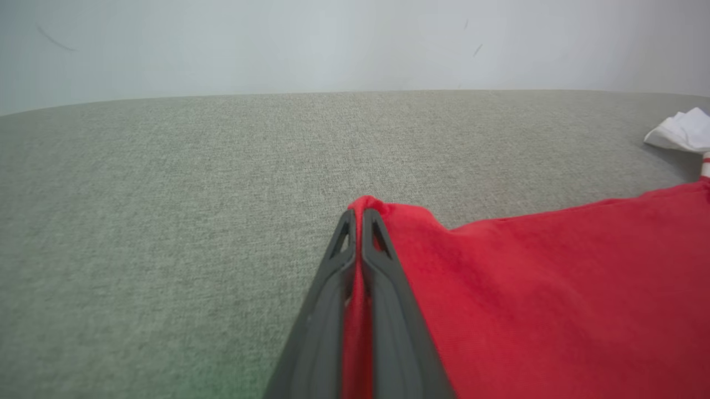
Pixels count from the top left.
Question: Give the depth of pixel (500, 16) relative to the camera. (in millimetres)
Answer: 383 millimetres

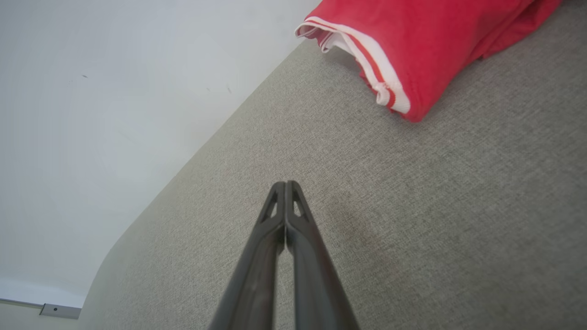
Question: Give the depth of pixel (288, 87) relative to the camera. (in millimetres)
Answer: 272 millimetres

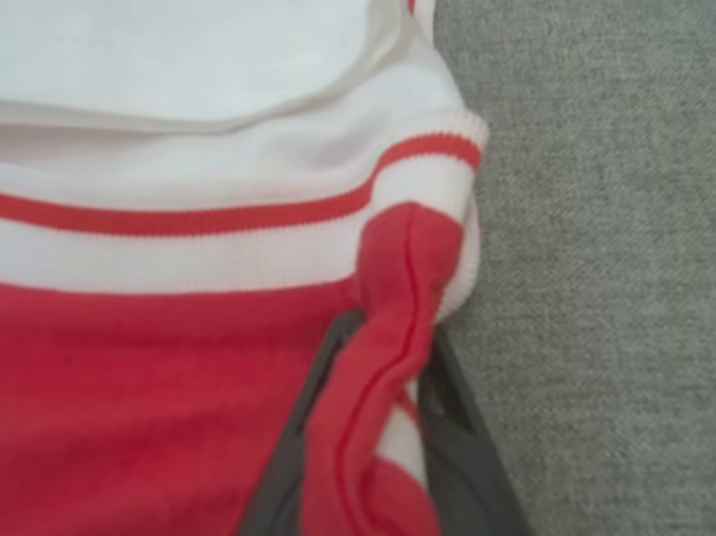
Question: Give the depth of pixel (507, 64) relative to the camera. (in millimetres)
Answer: 128 millimetres

